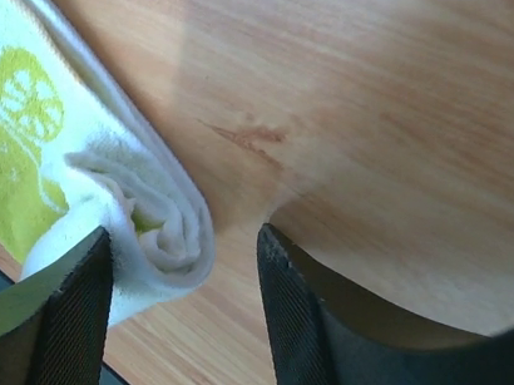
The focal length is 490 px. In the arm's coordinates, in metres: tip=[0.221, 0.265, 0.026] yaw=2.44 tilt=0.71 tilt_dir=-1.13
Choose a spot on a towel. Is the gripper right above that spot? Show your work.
Towel: pixel (48, 152)
Spot straight below the gripper: (187, 236)
Offset right in the image: about -0.063 m
Offset up in the image: about 0.007 m
Image right, in the arm's axes = (cos(yaw), sin(yaw)) = (cos(2.44), sin(2.44)) = (-0.764, 0.645)
Image up, in the arm's axes = (-sin(yaw), cos(yaw)) = (-0.645, -0.764)
Move = offset right * image right + offset up * image up = -0.063 * (-0.764, 0.645) + 0.007 * (-0.645, -0.764) = (0.044, -0.046) m
New position = tip + move = (0.221, 0.265) + (0.044, -0.046) = (0.265, 0.219) m
Distance to move = sqrt(0.044^2 + (-0.046)^2) = 0.064 m
Lined up (within 0.02 m)? 0.064 >= 0.02, so no
